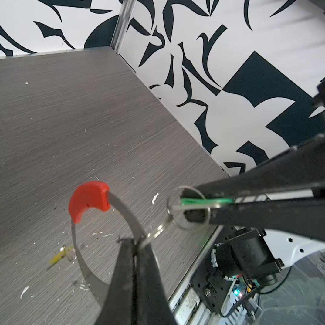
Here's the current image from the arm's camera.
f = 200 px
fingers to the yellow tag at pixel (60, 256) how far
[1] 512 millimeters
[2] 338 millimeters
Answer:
2
